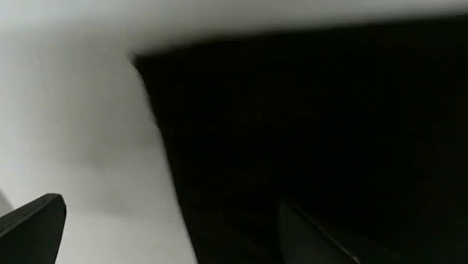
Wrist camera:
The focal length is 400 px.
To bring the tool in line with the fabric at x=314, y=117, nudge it right.
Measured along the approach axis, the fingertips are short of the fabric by six millimetres.
